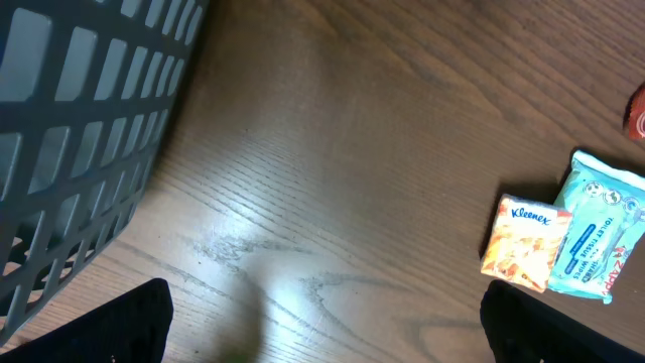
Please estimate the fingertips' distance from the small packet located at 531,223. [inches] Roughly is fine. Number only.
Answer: 10
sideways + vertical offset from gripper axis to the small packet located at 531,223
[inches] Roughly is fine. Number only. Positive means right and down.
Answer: (7, 3)
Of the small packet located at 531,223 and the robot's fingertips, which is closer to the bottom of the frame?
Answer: the robot's fingertips
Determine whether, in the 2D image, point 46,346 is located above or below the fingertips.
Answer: below
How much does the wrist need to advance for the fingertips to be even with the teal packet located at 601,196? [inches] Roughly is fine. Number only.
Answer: 7
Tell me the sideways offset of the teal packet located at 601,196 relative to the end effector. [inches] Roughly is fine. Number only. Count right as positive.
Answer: 10
